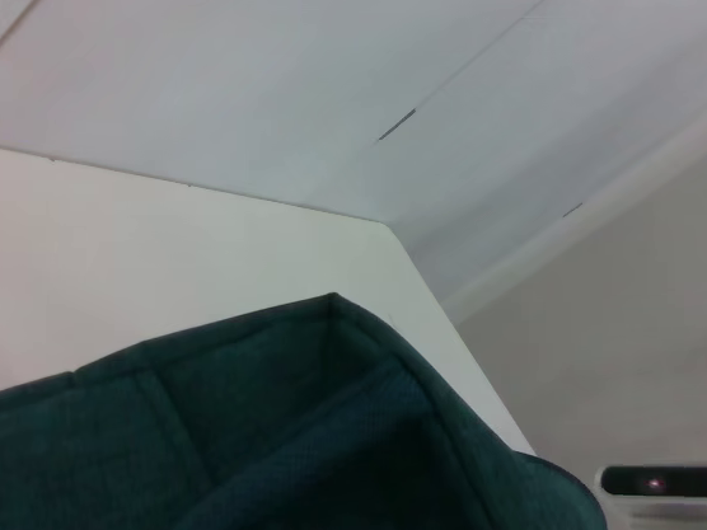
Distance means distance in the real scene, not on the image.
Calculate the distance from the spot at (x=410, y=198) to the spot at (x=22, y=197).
Just about 498 millimetres.
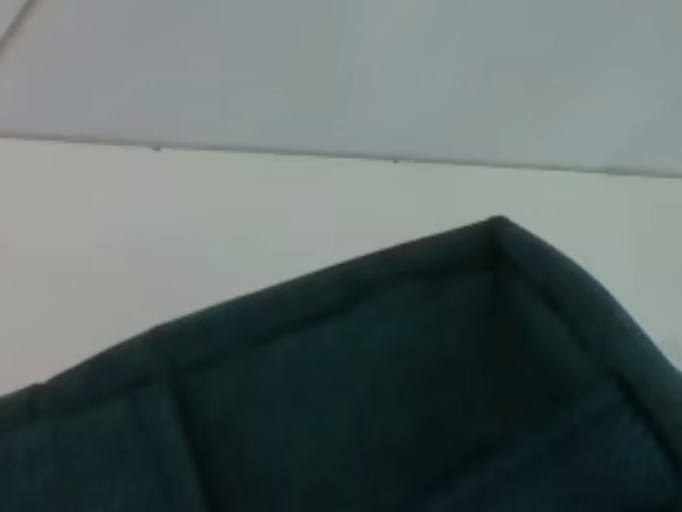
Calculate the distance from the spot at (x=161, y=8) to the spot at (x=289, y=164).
Just about 124 millimetres.
